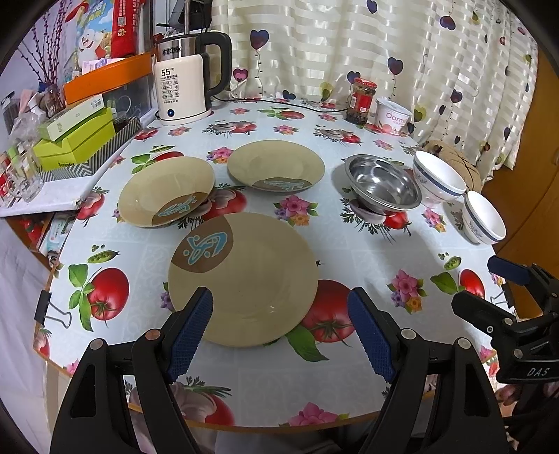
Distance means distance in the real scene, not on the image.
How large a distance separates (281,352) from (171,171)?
0.291 m

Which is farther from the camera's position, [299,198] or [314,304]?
[299,198]

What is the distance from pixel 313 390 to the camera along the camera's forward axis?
147 mm

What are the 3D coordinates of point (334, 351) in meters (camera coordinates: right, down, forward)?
(0.052, 0.107, 0.172)

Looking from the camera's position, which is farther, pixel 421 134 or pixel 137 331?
pixel 421 134

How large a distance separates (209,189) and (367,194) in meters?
0.203

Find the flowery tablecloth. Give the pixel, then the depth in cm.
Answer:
(367,265), 23.3 cm

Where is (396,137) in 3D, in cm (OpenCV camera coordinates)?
(34.5, -28.3, 51.3)

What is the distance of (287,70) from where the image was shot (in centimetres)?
49.9

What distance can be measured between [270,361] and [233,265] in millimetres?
103

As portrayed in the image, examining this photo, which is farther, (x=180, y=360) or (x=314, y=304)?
(x=314, y=304)

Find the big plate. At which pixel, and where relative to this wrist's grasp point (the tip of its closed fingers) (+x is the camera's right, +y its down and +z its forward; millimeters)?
[244, 279], offset (-33, 10, 78)

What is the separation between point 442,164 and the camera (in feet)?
1.002

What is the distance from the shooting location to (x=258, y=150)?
0.345 meters

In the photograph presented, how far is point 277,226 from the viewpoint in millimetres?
243

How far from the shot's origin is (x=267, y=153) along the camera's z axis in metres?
0.346

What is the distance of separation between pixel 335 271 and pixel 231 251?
0.374ft

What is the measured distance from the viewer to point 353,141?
0.436 metres

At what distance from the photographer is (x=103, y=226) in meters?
0.236
